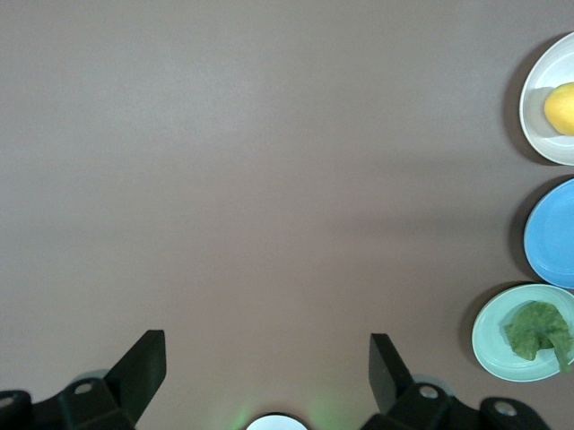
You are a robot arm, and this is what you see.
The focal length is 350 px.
Between the point at (334, 187) and the point at (446, 184), what's the distance in cm? Format: JSON
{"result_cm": 18.7}
How far back from the lens is the point at (289, 195) in cm? Format: JSON
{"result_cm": 59.4}
What distance is the point at (502, 214) from the camera at in cm? Format: JSON
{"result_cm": 58.6}
Does the point at (446, 184) lie beyond 140 centimeters of the camera? Format: JSON
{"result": false}
what depth is the point at (49, 357) at
(Unit: cm) Format: JSON
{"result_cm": 70.2}
What is the distance between the camera and the point at (203, 102) in cm? Format: JSON
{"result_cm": 56.2}
What is the depth value of the point at (334, 187) in cm? Format: JSON
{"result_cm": 58.8}
Guess how far the point at (108, 196) is from the lens. (Unit: cm) Format: JSON
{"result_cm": 61.0}
